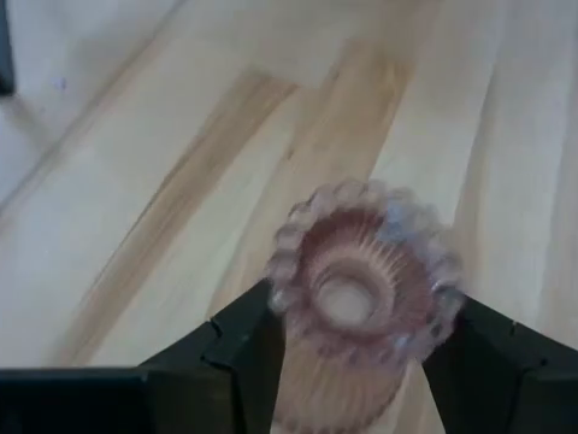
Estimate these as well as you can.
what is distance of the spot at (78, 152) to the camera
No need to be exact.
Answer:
Depth: 19 cm.
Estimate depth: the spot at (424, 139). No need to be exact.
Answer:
Looks like 19 cm.
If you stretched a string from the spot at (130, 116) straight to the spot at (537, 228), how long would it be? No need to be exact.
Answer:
Roughly 20 cm.
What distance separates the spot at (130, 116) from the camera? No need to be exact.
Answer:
About 20 cm.
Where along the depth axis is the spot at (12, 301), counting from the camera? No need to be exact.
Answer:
The camera is 15 cm from the spot at (12, 301).
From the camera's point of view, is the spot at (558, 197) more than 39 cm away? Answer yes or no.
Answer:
No
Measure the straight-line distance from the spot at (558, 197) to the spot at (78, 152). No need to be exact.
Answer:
I'd say 23 cm.
